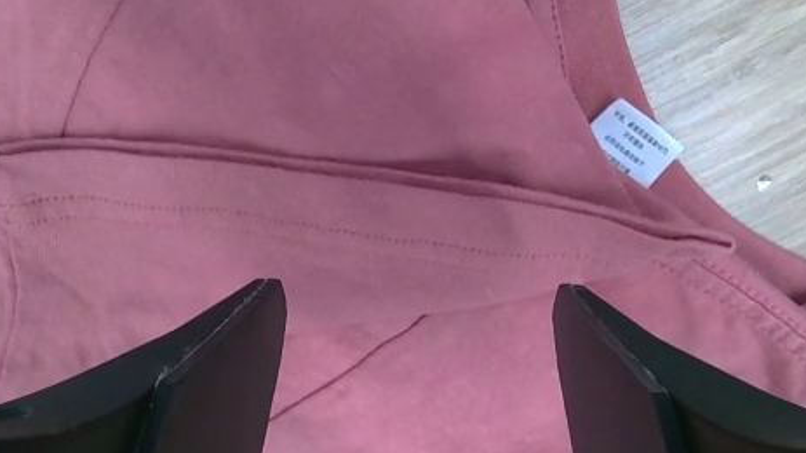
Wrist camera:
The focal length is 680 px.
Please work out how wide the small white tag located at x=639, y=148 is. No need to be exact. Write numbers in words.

Sixteen millimetres.

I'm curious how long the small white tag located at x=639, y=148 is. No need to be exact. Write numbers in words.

Twenty-five millimetres.

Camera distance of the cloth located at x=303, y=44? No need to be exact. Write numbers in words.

One hundred eighty-seven millimetres.

